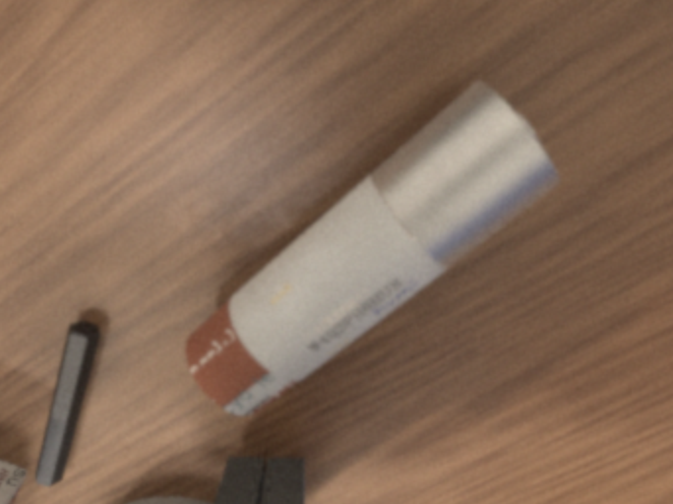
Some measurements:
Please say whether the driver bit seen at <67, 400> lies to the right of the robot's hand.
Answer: No.
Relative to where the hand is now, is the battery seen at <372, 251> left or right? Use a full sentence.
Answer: To bring the tool in line with the battery seen at <372, 251>, nudge it right.
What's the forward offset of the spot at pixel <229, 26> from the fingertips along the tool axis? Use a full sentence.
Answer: The remaining forward travel before the fingers are even with the spot at pixel <229, 26> is 0.006 m.
